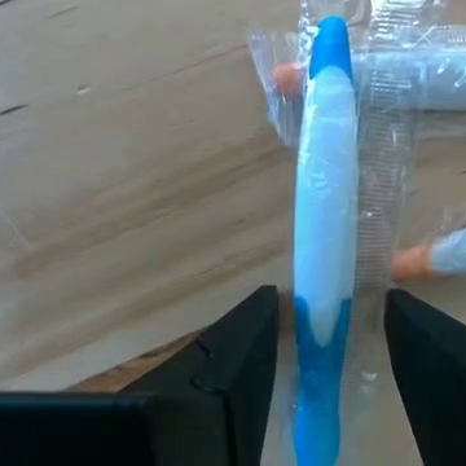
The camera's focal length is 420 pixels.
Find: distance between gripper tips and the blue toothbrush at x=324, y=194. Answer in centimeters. About 3 centimeters straight-line.
